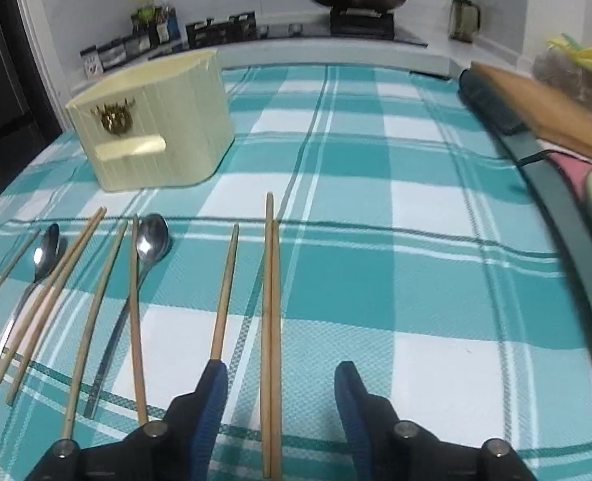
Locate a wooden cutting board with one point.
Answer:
(555, 111)

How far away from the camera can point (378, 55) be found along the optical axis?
1.975 ft

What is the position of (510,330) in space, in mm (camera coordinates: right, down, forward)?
(154, 58, 184)

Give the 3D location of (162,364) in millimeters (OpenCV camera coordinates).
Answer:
(-87, 80, 185)

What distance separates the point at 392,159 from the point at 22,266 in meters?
0.442

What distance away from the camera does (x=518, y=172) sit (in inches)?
12.83

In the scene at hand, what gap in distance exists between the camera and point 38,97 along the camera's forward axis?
653 millimetres

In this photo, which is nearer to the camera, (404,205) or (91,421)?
(91,421)

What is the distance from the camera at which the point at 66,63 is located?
671 millimetres

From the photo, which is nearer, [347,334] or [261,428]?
[261,428]

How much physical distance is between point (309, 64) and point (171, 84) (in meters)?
0.491

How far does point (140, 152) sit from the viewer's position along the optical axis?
0.984ft

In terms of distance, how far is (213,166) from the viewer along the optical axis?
33.7 centimetres

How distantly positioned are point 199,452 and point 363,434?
0.153 ft

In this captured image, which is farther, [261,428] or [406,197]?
[406,197]

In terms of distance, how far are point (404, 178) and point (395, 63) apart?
17.96 inches

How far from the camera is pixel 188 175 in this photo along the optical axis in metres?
0.319

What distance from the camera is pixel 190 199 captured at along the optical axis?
0.313m
